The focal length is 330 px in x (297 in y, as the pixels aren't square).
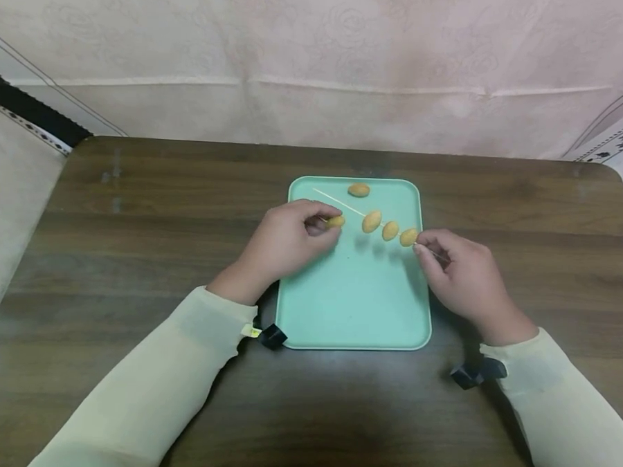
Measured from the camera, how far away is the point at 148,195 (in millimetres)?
584

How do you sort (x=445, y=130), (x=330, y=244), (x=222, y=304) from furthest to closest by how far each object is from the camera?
(x=445, y=130), (x=330, y=244), (x=222, y=304)

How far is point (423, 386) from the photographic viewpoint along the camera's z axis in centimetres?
43.5

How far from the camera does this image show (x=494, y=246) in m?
0.509

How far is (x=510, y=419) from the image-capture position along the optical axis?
1.360 ft

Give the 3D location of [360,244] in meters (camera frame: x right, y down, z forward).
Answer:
(0.079, 0.019, 0.525)

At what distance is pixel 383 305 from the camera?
47.7 cm

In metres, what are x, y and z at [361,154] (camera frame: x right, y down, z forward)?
(0.094, -0.165, 0.611)

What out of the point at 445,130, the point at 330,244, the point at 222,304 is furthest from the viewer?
the point at 445,130

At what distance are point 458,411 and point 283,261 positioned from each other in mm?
326

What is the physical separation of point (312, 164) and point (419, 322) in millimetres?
350

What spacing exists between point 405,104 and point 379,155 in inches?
5.80

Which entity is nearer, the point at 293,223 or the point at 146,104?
the point at 293,223

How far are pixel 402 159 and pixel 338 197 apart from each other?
16.6 centimetres

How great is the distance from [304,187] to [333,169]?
0.251 ft

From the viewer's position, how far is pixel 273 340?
40.0 centimetres

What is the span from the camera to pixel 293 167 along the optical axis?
0.600 meters

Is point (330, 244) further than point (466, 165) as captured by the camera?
No

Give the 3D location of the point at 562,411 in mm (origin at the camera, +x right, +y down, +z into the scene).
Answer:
(272, 215, 329)

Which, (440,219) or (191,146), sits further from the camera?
(191,146)

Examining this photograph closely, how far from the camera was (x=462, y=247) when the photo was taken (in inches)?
15.05

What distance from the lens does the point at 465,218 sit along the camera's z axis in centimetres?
53.9

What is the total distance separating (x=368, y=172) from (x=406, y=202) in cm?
10.2
